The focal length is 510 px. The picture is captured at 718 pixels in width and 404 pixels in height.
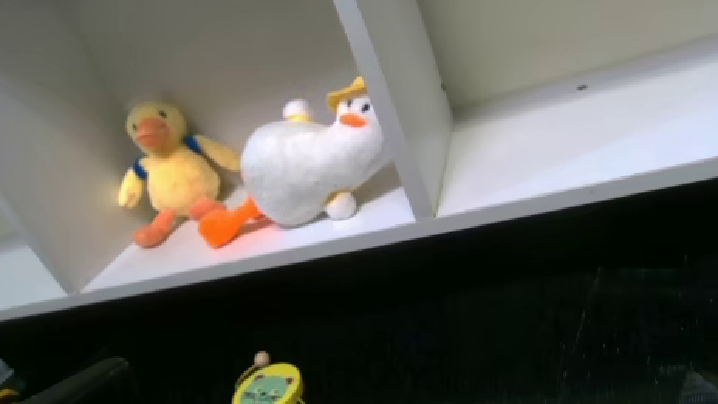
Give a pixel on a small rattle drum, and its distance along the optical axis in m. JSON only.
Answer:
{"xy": [259, 397], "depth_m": 0.352}

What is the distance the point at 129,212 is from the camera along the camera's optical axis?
19.54 inches

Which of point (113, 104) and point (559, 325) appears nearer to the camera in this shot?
point (559, 325)

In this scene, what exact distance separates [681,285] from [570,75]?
0.225 metres

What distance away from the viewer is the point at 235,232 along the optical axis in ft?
1.308

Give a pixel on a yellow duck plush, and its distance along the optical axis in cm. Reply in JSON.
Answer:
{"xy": [172, 167], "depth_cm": 46.9}

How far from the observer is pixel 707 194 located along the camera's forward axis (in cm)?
37.2

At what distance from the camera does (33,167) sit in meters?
0.423

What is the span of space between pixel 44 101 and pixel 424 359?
0.386m

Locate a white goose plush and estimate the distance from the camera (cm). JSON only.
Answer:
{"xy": [305, 166], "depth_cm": 34.7}

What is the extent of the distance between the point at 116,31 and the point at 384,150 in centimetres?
31.5

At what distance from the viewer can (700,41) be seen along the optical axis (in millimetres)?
418

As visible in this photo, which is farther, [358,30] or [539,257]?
[539,257]

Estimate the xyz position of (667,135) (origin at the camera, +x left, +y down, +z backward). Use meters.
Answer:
(-0.186, -0.040, -0.297)

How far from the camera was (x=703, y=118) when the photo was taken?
30.1 centimetres

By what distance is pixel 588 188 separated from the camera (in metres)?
0.283

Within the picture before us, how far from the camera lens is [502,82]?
1.556 ft

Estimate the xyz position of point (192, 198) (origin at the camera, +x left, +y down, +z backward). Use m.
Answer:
(0.151, -0.002, -0.470)

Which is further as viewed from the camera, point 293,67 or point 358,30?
point 293,67

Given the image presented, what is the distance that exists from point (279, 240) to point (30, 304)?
0.255m
